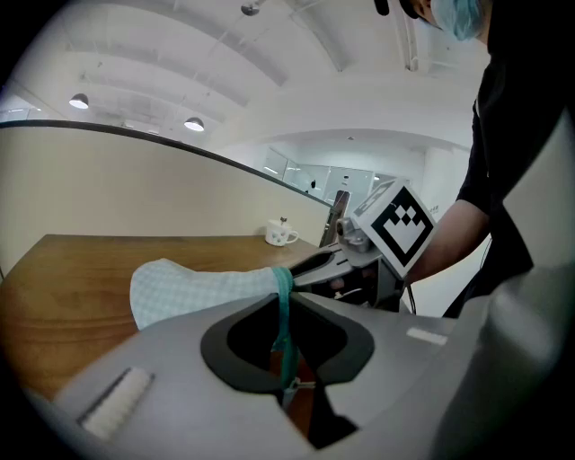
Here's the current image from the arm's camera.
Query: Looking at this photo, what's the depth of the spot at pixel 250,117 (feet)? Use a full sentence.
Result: The distance from the camera to the spot at pixel 250,117 is 10.6ft.
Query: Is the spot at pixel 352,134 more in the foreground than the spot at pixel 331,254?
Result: No.
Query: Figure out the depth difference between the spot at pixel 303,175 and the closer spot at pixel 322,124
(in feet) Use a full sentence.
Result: Along the depth axis, the spot at pixel 303,175 lies beyond the spot at pixel 322,124 by 8.4ft.
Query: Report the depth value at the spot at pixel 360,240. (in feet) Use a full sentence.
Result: The z-distance from the camera to the spot at pixel 360,240 is 0.4ft.
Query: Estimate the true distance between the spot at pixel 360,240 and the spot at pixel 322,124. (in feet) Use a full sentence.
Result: As the crow flies, the spot at pixel 360,240 to the spot at pixel 322,124 is 9.1ft.
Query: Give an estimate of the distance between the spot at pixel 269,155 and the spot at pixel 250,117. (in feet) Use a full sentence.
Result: The direct distance between the spot at pixel 269,155 and the spot at pixel 250,117 works out to 4.3ft.
